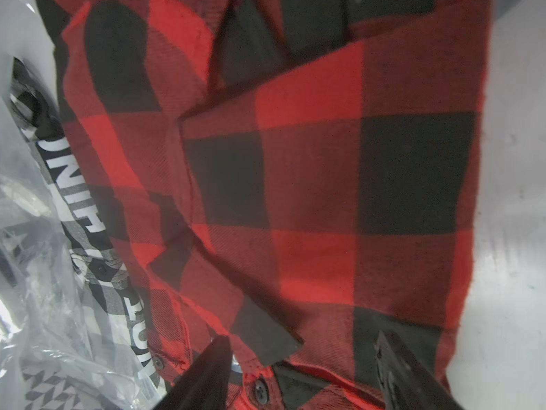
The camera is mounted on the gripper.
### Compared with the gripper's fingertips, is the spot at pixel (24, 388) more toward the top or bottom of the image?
bottom

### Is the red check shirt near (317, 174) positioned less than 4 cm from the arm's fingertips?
no

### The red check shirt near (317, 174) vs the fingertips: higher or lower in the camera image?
higher

